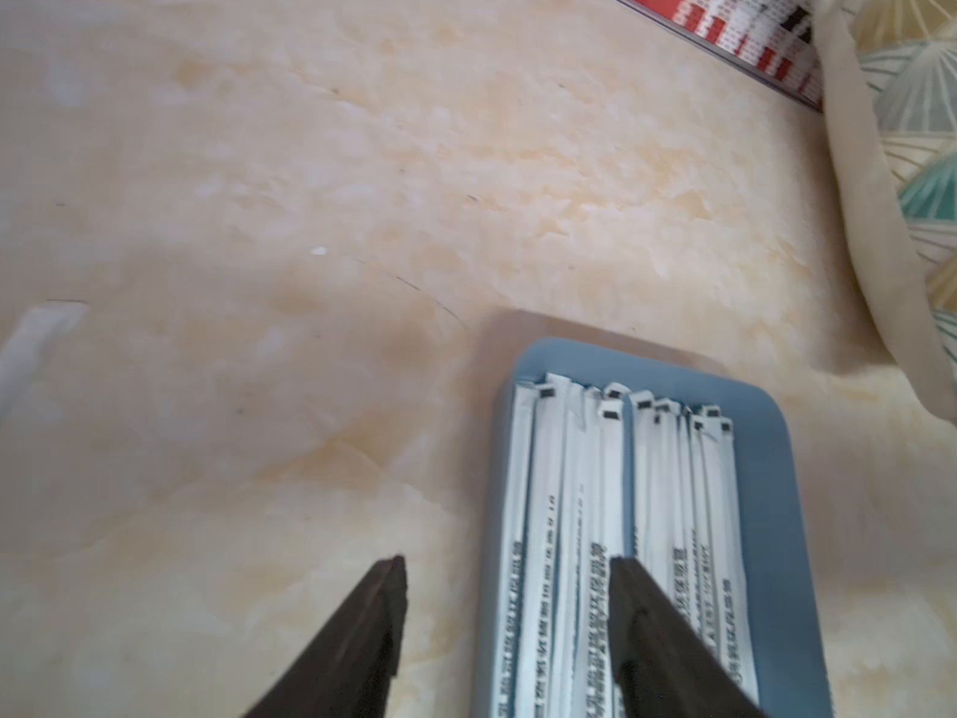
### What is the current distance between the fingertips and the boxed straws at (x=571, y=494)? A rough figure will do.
About 13 cm

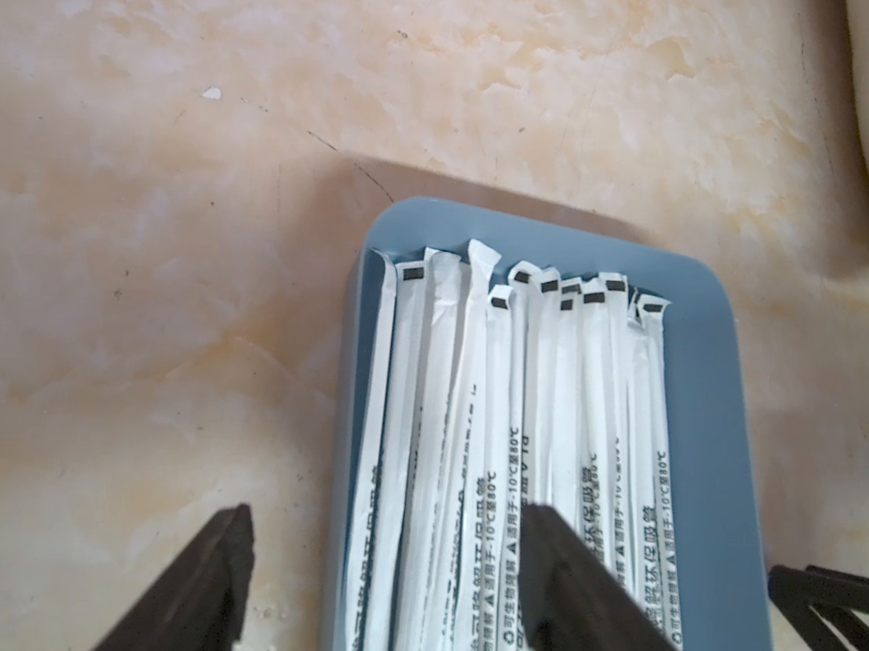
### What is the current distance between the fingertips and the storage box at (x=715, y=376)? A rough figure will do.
About 21 cm

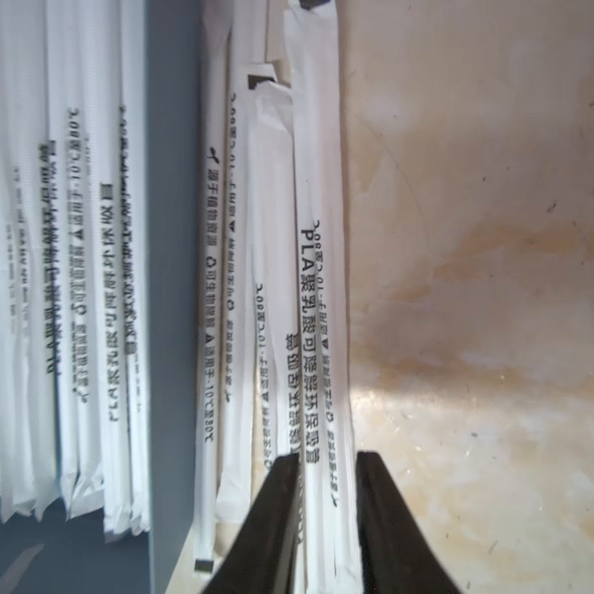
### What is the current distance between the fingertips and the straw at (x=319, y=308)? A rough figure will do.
About 6 cm

